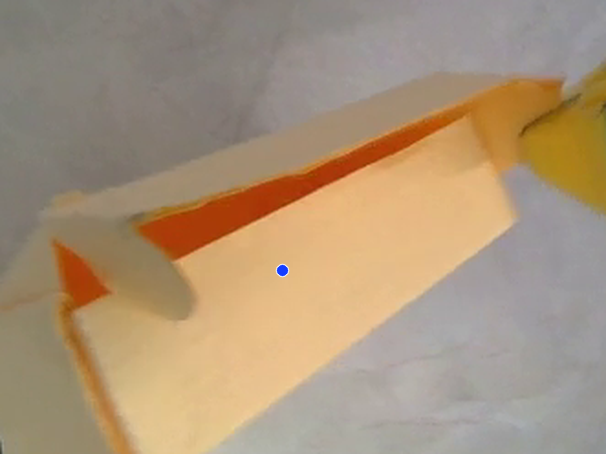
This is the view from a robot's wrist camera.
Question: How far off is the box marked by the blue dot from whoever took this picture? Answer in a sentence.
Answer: The camera is separated from the box marked by the blue dot by 17.3 cm.

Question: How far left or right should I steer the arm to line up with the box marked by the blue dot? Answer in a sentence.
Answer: The side offset from the fingertips to the box marked by the blue dot works out to 1.1 cm left.

